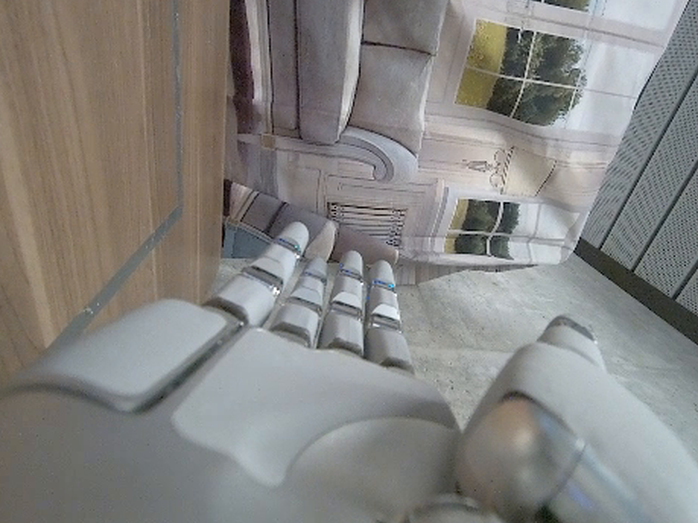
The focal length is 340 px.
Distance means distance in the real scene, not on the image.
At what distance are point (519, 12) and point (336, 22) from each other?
35.0 cm

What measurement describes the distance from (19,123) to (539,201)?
930 mm

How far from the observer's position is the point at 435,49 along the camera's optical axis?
675 millimetres

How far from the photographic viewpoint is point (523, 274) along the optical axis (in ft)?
4.135

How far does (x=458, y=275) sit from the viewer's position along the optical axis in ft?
3.672

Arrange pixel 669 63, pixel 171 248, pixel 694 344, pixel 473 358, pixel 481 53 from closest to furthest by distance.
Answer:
1. pixel 171 248
2. pixel 481 53
3. pixel 473 358
4. pixel 694 344
5. pixel 669 63

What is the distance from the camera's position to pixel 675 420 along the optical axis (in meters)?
0.671

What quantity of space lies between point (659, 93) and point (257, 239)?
5.356ft

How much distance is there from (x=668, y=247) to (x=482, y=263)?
0.947 meters

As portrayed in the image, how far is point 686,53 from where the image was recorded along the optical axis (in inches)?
44.38

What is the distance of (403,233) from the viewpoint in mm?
835

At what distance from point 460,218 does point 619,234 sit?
1.091 metres

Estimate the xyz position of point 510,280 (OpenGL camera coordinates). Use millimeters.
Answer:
(606, -66, -1182)

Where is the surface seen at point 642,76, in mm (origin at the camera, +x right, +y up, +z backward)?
(646, 378, -662)

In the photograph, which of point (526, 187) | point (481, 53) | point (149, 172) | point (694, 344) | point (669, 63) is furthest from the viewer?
point (669, 63)

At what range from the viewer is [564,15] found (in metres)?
0.620

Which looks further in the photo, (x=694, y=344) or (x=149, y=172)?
(x=694, y=344)

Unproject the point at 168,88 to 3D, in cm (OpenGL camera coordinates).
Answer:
(-20.0, 18.1, -43.2)

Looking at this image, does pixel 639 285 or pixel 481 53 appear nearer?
pixel 481 53

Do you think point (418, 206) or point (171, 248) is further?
point (418, 206)

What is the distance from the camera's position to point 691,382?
81.6 centimetres

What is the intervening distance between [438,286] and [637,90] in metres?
0.660

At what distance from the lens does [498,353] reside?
2.572 feet
